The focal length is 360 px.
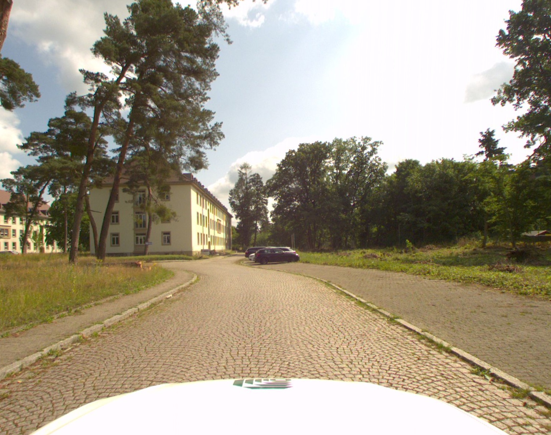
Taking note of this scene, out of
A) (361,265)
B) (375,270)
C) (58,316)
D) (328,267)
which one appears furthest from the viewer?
(328,267)

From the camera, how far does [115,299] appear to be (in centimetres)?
1033

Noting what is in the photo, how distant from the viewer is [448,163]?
64445 millimetres

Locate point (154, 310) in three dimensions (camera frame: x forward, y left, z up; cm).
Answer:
(895, 316, -239)

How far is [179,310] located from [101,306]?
2.36 m

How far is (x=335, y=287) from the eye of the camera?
538 inches

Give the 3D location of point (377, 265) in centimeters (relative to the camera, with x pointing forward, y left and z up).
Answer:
(2246, -630, -299)

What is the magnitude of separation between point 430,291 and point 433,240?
59353mm

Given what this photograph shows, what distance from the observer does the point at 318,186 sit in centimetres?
8068

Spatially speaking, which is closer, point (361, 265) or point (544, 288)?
point (544, 288)

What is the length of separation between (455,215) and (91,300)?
215 feet

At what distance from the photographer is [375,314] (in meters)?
8.10

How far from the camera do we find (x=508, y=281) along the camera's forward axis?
1165cm

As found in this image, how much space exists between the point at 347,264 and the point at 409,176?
56.4m

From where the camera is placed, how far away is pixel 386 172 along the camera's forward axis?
77.6 metres

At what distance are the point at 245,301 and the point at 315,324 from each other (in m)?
3.26

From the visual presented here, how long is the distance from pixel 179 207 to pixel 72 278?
1805 inches

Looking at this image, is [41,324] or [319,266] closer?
[41,324]

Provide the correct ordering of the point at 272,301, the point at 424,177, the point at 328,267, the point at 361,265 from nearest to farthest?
the point at 272,301 < the point at 361,265 < the point at 328,267 < the point at 424,177

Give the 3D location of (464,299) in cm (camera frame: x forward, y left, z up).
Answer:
(972, -505, -218)

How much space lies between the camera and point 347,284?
14.5m

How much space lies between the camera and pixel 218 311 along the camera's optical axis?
27.2ft

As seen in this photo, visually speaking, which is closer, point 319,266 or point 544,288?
point 544,288
